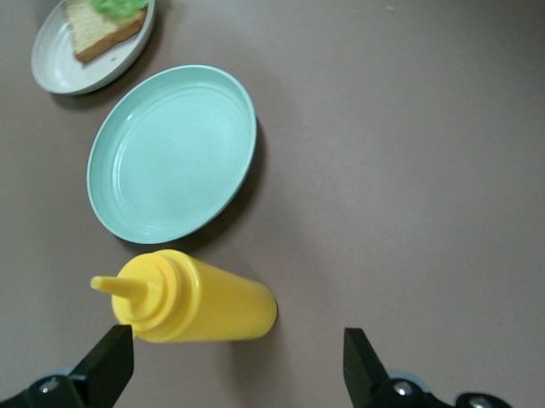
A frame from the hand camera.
(1) What depth would a depth sensor at the camera report for point (111, 95)?
Solution: approx. 45.4 cm
(2) Please identify which of point (22, 14) and point (439, 112) is nearest the camera.
Solution: point (439, 112)
(3) farther from camera: point (453, 289) than point (382, 77)?
Solution: no
